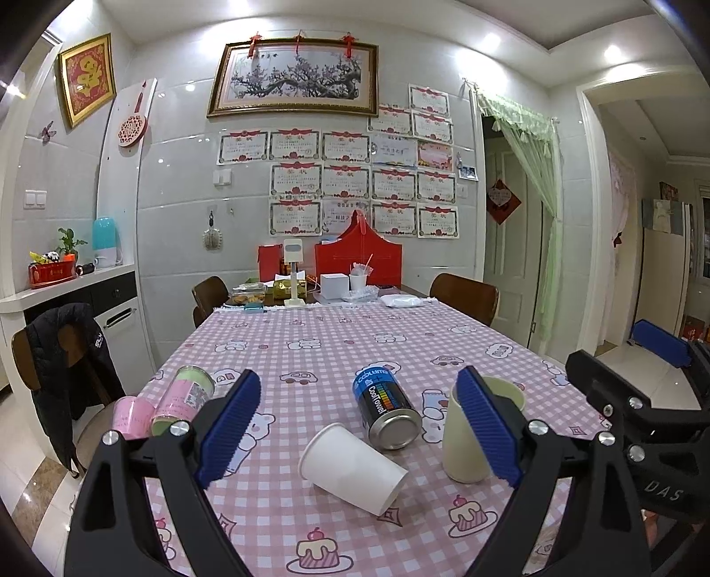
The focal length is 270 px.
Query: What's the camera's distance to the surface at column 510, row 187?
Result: about 206.7 centimeters
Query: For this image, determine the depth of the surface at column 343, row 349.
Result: about 60.1 centimeters
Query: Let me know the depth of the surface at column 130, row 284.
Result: about 113.8 centimeters
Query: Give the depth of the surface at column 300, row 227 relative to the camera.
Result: about 138.7 centimeters
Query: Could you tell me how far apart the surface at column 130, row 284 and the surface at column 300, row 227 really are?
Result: about 104.0 centimeters
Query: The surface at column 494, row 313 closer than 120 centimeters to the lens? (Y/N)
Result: Y
